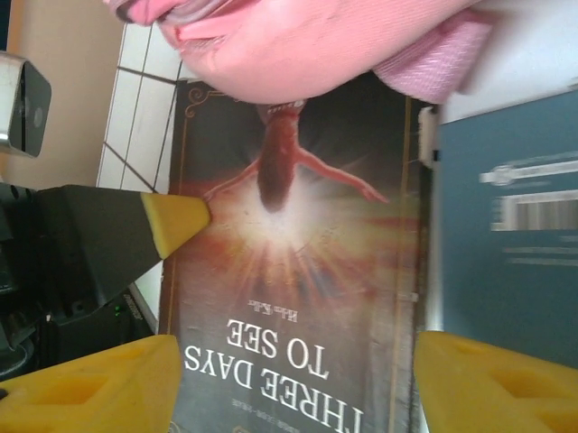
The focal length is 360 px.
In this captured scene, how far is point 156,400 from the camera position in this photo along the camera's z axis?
79 millimetres

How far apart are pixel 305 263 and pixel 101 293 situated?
8.6 cm

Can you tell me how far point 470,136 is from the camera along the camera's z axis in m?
0.112

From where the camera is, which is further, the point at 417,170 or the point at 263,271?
the point at 263,271

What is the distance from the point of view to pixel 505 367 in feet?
0.228

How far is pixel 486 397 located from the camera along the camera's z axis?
6.0cm

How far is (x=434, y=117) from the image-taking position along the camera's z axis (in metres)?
0.124

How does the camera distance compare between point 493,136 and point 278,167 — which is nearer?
point 493,136

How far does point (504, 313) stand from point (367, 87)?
0.313 ft

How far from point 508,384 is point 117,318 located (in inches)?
12.85

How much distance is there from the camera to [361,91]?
0.476 ft

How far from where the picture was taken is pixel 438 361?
0.256 ft

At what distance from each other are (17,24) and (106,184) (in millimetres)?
219

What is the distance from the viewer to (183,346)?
22.9 cm

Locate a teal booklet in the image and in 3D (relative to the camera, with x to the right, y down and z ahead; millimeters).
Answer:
[506, 225], at (64, 2, 104)

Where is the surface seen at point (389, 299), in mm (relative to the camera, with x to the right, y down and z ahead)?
(37, 29, 132)

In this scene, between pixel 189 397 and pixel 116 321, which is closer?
pixel 189 397

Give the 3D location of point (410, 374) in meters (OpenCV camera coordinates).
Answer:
(0.044, 0.055, 0.127)
